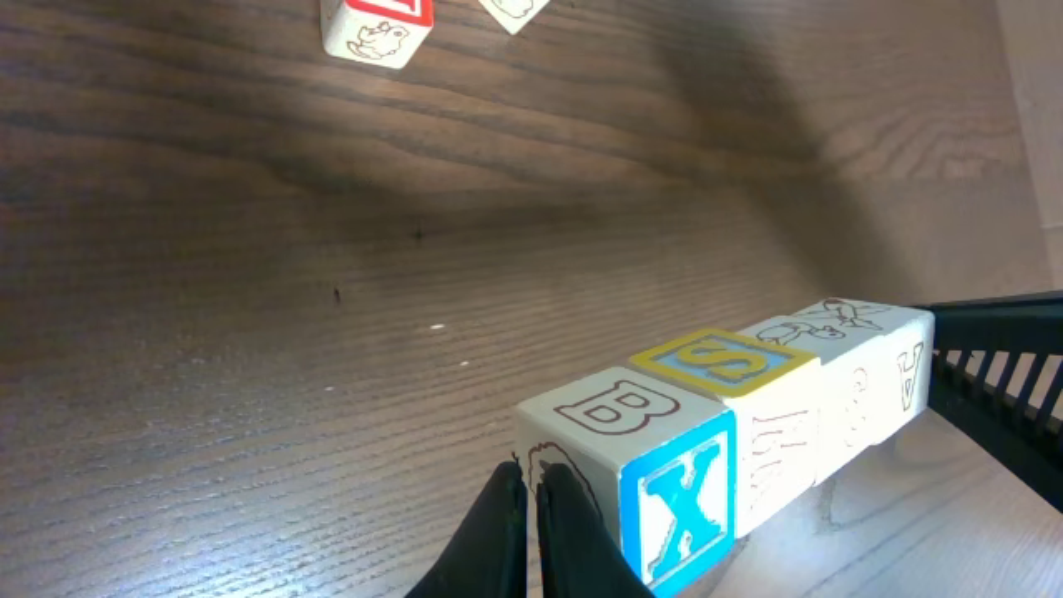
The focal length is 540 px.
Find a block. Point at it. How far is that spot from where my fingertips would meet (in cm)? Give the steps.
Where the fingertips would meet: pixel (530, 490), depth ≈ 9.5 cm
Block: pixel (640, 434), depth ≈ 9.0 cm
Forward = object depth − fingertip depth = 9.0 − 9.5 = -0.5 cm
Right of the fingertips ≈ 1.8 cm
Down from the fingertips ≈ -1.1 cm
Straight-line distance = √(forward² + right² + down²) = √((-0.5)² + 1.8² + (-1.1)²) = 2.2 cm
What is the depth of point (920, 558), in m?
0.392
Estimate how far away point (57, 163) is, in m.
0.147
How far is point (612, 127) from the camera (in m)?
0.267
